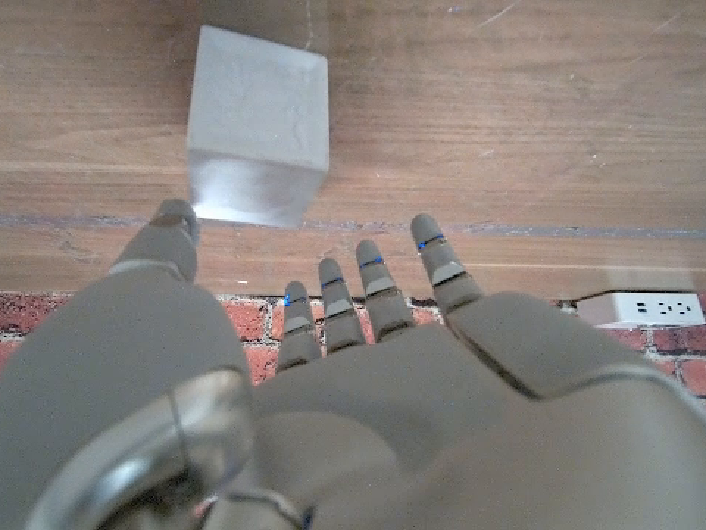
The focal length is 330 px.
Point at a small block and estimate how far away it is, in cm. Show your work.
Location: (261, 128)
Edges: (189, 120), (328, 134)
Span in the image = √((328 − 189)² + (134 − 120)²) = 140 px
Physical span ≈ 5.2 cm
Distance = focal length × physical span / span in the image = 330 × 5.2 / 140 = 12.3 cm
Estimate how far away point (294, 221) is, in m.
0.162
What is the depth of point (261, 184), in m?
0.134
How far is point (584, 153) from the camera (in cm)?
20.1
